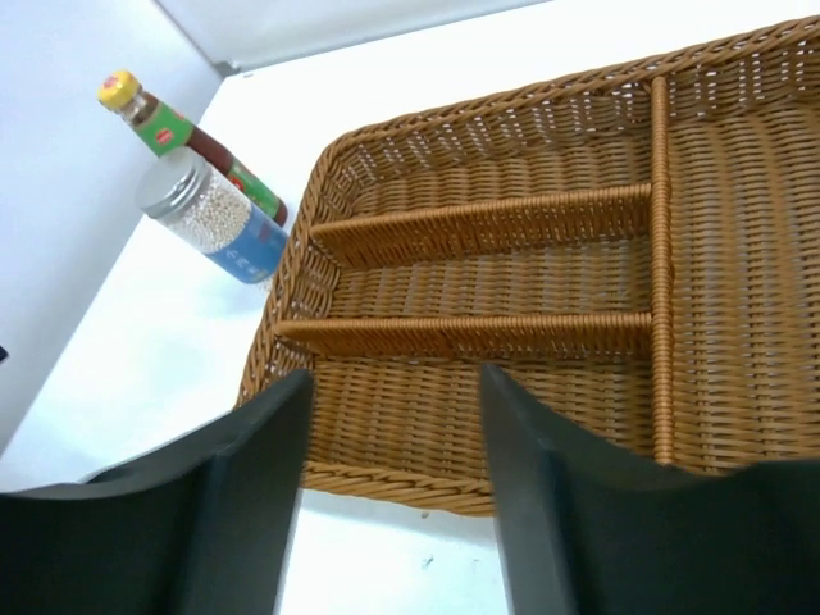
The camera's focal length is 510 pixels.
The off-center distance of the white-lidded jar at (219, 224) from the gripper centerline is 0.141 m to the left.
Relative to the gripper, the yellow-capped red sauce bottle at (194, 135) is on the left.
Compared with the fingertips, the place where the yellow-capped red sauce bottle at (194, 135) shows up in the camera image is higher.
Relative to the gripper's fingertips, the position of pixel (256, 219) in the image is higher.
